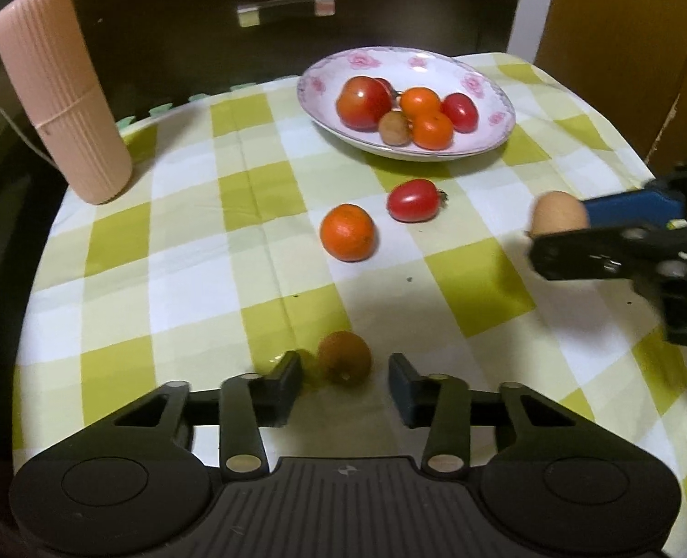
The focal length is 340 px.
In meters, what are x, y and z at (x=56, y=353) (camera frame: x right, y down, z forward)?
(-0.188, 0.047, 0.161)

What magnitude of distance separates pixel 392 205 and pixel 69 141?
233mm

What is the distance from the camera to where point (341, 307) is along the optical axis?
189 mm

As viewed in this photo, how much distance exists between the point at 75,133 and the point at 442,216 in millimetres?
267

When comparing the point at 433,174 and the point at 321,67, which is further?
the point at 321,67

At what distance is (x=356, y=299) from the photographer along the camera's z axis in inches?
7.56

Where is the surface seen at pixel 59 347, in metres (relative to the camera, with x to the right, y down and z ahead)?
(-0.186, 0.043, 0.164)

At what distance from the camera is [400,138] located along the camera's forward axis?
0.238 m

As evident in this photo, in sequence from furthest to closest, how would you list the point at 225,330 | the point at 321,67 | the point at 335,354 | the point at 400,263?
the point at 321,67, the point at 400,263, the point at 225,330, the point at 335,354

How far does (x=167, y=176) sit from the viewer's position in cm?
24.5

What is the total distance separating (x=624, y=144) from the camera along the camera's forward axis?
27.2 centimetres

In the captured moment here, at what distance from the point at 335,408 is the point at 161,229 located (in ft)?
0.550

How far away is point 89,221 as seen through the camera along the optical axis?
0.723 feet

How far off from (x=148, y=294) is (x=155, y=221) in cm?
6.2

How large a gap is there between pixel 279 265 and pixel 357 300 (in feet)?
0.167

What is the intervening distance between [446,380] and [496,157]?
0.228 m

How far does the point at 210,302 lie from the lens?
0.617 feet

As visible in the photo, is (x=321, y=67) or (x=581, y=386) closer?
(x=581, y=386)

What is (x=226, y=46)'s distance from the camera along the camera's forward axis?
27.4cm

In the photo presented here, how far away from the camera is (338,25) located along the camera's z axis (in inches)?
11.25

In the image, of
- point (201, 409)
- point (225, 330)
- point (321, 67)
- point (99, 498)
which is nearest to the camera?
point (99, 498)

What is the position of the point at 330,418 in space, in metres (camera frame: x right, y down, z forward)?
(-0.006, 0.067, 0.157)

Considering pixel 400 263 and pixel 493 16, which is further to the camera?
pixel 493 16
